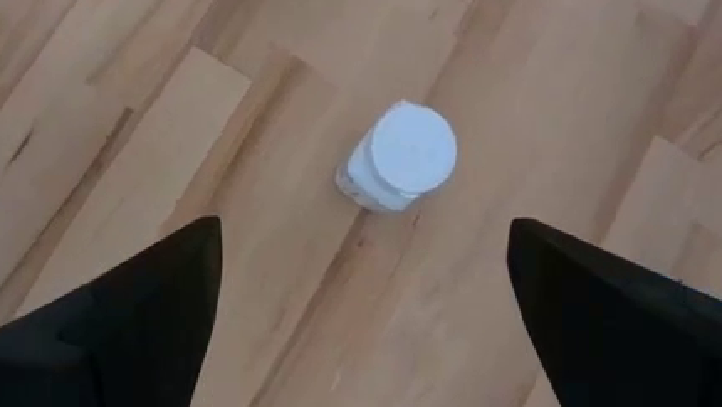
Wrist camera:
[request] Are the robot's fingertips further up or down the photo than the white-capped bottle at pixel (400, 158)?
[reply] Down.
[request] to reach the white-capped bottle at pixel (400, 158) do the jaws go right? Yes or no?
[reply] Yes.
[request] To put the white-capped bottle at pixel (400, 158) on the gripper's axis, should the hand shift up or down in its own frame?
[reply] Down.
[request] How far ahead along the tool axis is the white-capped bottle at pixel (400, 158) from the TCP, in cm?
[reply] 12.8 cm.
